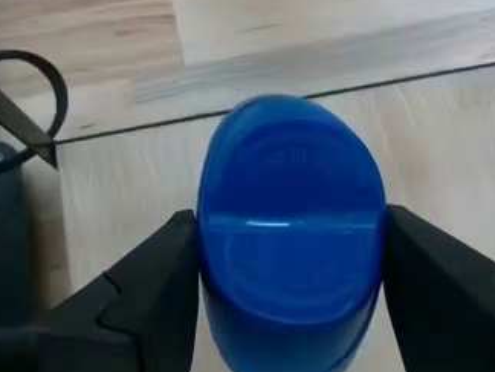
### In the image from the wrist camera, what shift lines the gripper up on the blue bottle @ column 292, row 202?
Move 0.1 cm right and 1.1 cm up.

### I want to know how far the blue bottle @ column 292, row 202 is from the camera.
About 9.9 cm.

